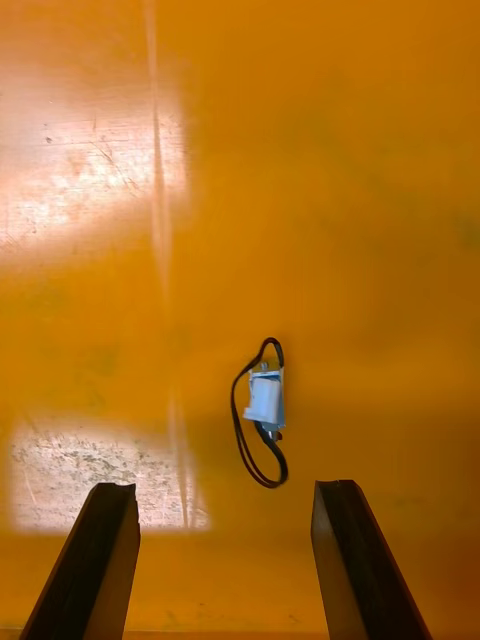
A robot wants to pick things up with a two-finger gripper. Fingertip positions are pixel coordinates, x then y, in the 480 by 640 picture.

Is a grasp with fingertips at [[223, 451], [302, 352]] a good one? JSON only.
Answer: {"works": false, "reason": "slips"}

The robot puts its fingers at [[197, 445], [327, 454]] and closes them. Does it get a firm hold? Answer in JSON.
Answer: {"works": false, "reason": "slips"}

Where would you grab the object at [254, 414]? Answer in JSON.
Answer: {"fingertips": [[214, 391], [316, 392]]}

